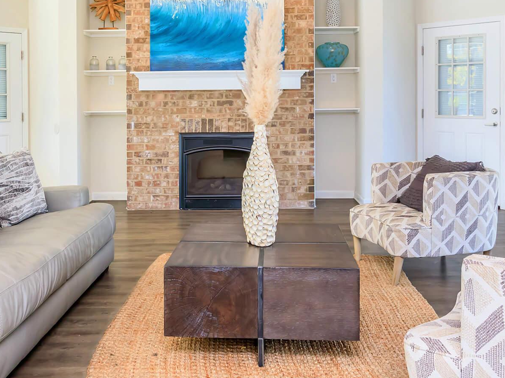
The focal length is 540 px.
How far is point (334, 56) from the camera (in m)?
5.977
